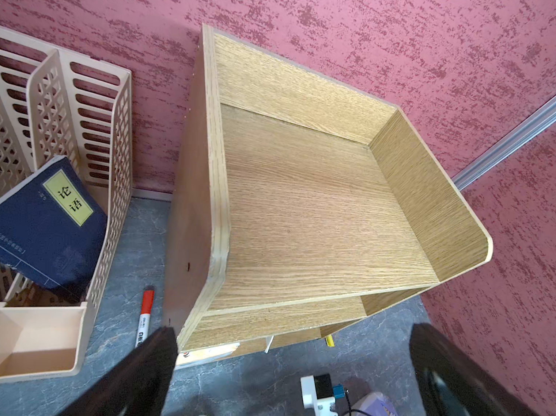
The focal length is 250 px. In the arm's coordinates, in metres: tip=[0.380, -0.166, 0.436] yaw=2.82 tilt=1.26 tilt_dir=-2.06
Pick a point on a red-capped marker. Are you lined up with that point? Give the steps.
Red-capped marker: pixel (148, 294)
Going straight down, the gripper lands at: (223, 380)
Gap right in the picture: about -0.083 m
Gap up in the picture: about 0.152 m
Picture right, in the arm's axes = (cos(yaw), sin(yaw)) = (cos(2.82), sin(2.82)) = (-0.949, 0.316)
Picture up, in the arm's axes = (-sin(yaw), cos(yaw)) = (-0.316, -0.949)
Move = gap right * picture right + gap up * picture up = -0.083 * (-0.949, 0.316) + 0.152 * (-0.316, -0.949) = (0.031, -0.170) m
Goal = tip + move = (0.380, -0.166) + (0.031, -0.170) = (0.411, -0.336) m
Length of the move = sqrt(0.031^2 + (-0.170)^2) = 0.173 m
Lined up (within 0.02 m)? 0.173 >= 0.02, so no
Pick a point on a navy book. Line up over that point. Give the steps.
Navy book: pixel (41, 229)
Going straight down, the gripper lands at: (223, 380)
Gap right in the picture: about -0.232 m
Gap up in the picture: about 0.174 m
Picture right, in the arm's axes = (cos(yaw), sin(yaw)) = (cos(2.82), sin(2.82)) = (-0.949, 0.316)
Picture up, in the arm's axes = (-sin(yaw), cos(yaw)) = (-0.316, -0.949)
Move = gap right * picture right + gap up * picture up = -0.232 * (-0.949, 0.316) + 0.174 * (-0.316, -0.949) = (0.165, -0.238) m
Goal = tip + move = (0.380, -0.166) + (0.165, -0.238) = (0.545, -0.404) m
Length of the move = sqrt(0.165^2 + (-0.238)^2) = 0.290 m
Lined up before moving (within 0.02 m)? 0.290 >= 0.02, so no
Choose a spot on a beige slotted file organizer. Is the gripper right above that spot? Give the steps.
Beige slotted file organizer: pixel (37, 101)
Going straight down, the gripper lands at: (223, 380)
Gap right in the picture: about -0.260 m
Gap up in the picture: about 0.259 m
Picture right, in the arm's axes = (cos(yaw), sin(yaw)) = (cos(2.82), sin(2.82)) = (-0.949, 0.316)
Picture up, in the arm's axes = (-sin(yaw), cos(yaw)) = (-0.316, -0.949)
Move = gap right * picture right + gap up * picture up = -0.260 * (-0.949, 0.316) + 0.259 * (-0.316, -0.949) = (0.165, -0.328) m
Goal = tip + move = (0.380, -0.166) + (0.165, -0.328) = (0.545, -0.494) m
Length of the move = sqrt(0.165^2 + (-0.328)^2) = 0.367 m
Lined up (within 0.02 m)? 0.367 >= 0.02, so no
